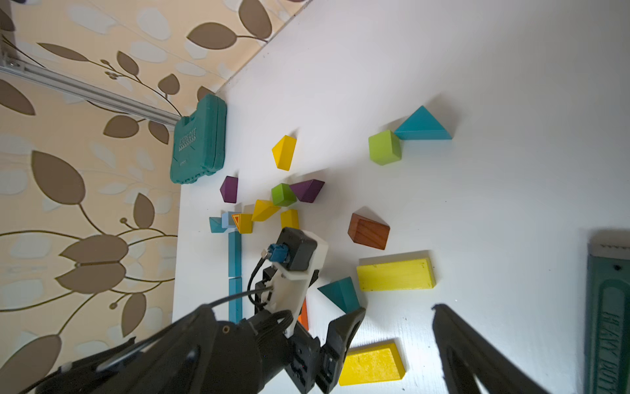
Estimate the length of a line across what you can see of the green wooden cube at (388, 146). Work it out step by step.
True span ≈ 3.8 cm
Edge pixels: (369, 152), (399, 143)
Apparent span = √((399 − 369)² + (152 − 143)²) = 31 px
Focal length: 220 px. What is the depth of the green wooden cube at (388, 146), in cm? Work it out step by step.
Distance = focal length × true span ÷ apparent span = 220 × 3.8 ÷ 31 = 27.0 cm
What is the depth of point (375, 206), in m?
0.30
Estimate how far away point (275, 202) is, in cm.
39.3
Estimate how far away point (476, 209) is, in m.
0.23
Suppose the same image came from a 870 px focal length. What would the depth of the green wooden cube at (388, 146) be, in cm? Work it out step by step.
Distance = focal length × true span ÷ apparent span = 870 × 3.8 ÷ 31 = 106.6 cm
